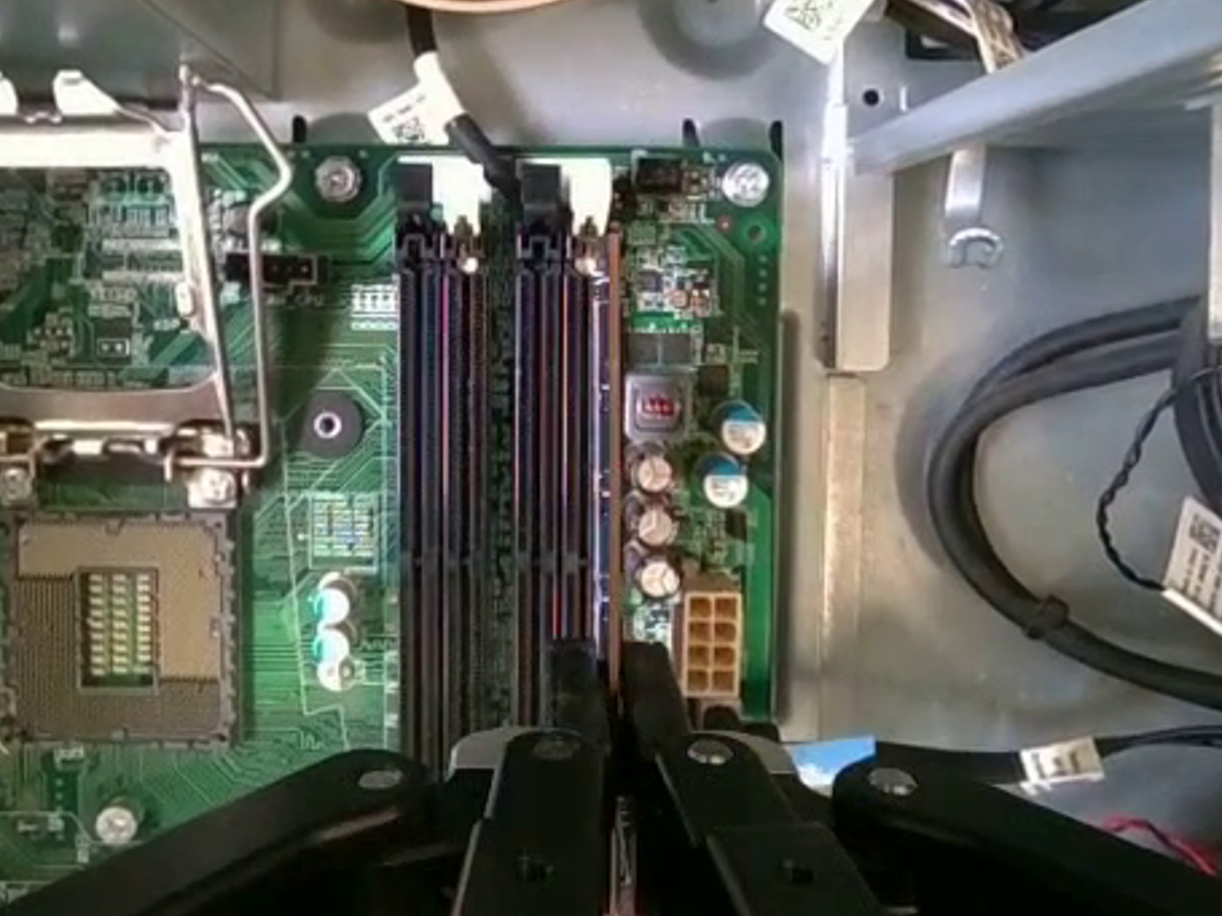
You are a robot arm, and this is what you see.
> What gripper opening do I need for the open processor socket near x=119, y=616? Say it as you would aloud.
Four centimetres
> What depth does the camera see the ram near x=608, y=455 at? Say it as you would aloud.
Eighteen centimetres
